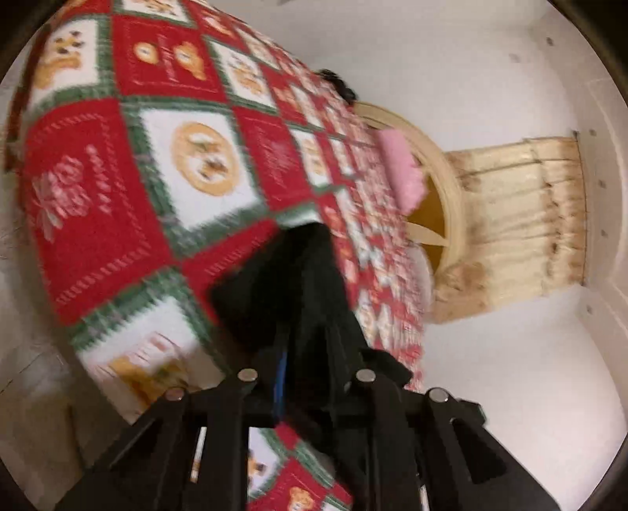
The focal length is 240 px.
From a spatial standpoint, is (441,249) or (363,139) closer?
(363,139)

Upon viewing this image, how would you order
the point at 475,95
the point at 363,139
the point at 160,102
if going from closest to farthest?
the point at 160,102 → the point at 363,139 → the point at 475,95

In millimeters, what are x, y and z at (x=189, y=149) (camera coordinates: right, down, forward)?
(-67, -68, 114)

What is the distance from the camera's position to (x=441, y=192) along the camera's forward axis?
1548 millimetres

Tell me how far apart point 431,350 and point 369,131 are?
6.266 ft

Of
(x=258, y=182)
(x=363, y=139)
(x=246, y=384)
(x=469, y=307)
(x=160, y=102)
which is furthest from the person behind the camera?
(x=469, y=307)

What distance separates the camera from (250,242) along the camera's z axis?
5.95 inches

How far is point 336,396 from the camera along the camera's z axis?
75 mm

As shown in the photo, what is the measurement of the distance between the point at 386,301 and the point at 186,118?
1.544 ft

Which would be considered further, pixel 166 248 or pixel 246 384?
pixel 166 248

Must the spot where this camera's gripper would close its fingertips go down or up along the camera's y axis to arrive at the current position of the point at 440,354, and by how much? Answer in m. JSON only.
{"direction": "down", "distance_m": 0.786}

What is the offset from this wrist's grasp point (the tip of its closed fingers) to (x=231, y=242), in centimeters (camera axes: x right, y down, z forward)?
(-4.4, -4.9, 0.5)

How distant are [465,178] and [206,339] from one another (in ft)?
6.56

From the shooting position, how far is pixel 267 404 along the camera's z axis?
6.8 centimetres

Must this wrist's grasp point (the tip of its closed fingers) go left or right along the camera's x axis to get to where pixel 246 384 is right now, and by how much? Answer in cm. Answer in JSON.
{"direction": "left", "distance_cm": 2.0}

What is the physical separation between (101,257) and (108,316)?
0.02 meters

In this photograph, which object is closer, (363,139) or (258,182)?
(258,182)

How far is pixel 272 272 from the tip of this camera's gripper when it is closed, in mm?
43

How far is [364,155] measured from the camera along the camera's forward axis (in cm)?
76.4

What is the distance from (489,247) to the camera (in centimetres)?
159.0

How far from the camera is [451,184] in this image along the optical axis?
1.51 meters

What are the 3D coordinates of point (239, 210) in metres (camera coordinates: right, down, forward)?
(-0.043, -0.037, 0.146)

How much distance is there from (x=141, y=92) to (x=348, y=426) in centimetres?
18.4

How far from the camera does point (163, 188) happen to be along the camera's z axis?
0.10 m

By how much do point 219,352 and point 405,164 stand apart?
1465 mm

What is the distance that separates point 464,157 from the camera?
1415 millimetres

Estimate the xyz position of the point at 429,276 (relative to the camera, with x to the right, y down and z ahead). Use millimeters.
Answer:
(903, 66, 1610)
